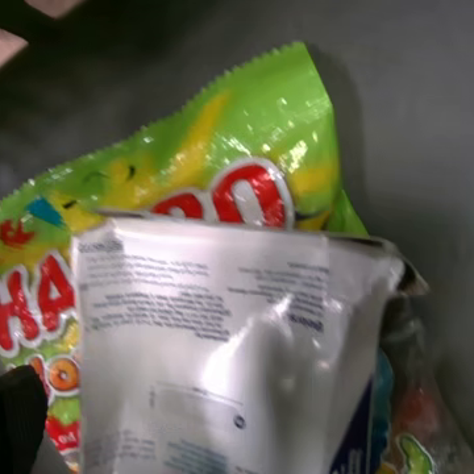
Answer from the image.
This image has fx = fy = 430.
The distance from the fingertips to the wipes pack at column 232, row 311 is 2 centimeters.
